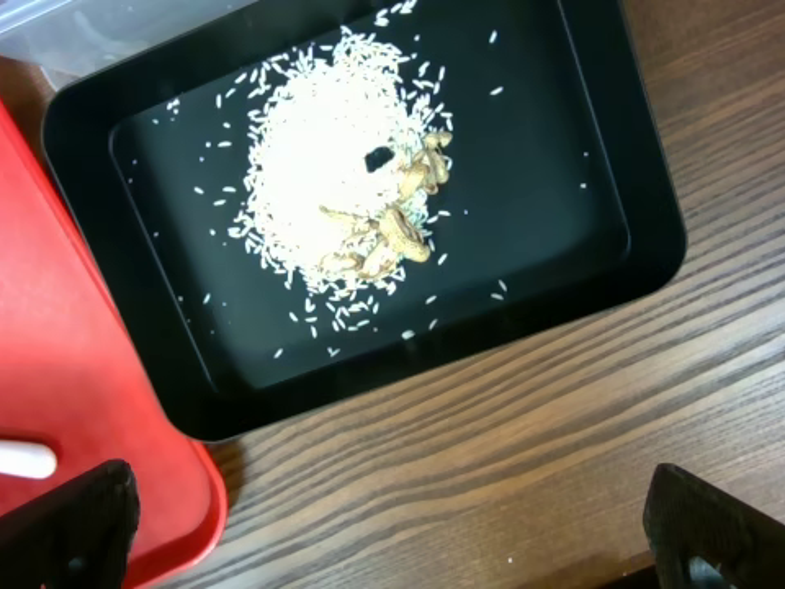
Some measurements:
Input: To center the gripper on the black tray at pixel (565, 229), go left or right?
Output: right
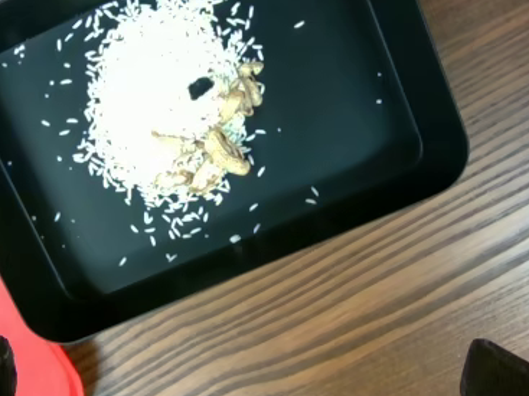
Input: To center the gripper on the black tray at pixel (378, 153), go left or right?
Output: right
